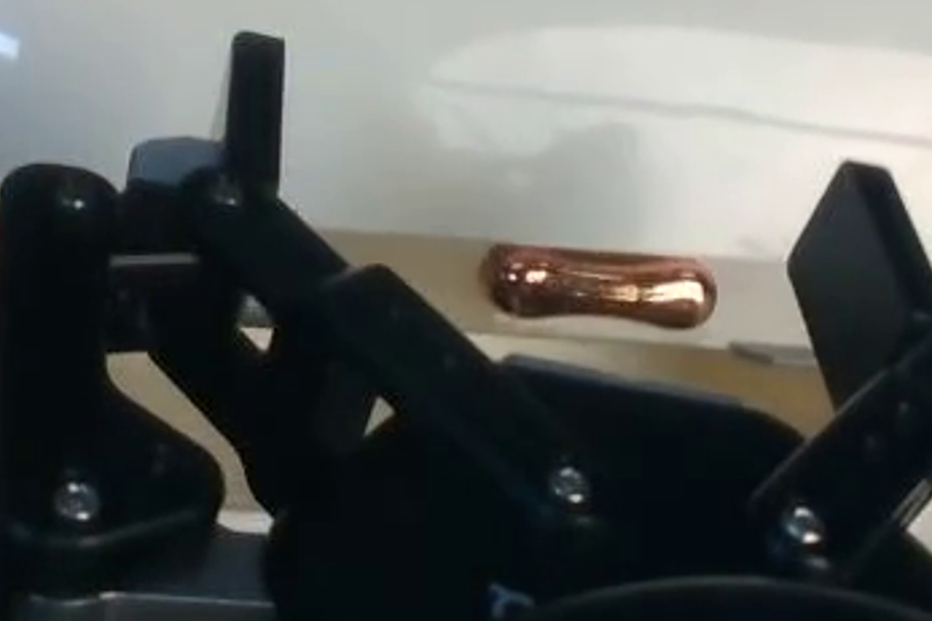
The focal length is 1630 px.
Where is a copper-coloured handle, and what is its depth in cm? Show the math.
Position in the image: (527, 280)
Edges: (484, 279), (714, 296)
Span in the image = √((714 - 484)² + (296 - 279)²) = 231 px
True span ≈ 4.4 cm
Distance = focal length · true span / span in the image = 1630 · 4.4 / 231 = 31.0 cm
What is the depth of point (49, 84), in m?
0.292
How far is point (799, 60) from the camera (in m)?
0.305
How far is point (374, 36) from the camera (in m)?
0.295
